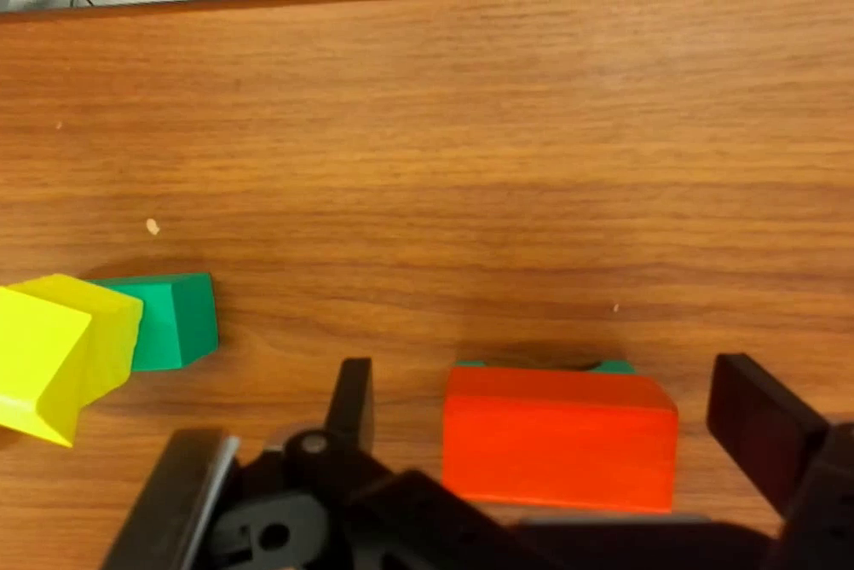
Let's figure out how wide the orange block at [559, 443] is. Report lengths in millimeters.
40 millimeters
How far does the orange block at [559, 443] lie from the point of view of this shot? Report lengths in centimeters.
17.4 centimeters
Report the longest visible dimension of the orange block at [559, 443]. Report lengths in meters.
0.064 meters
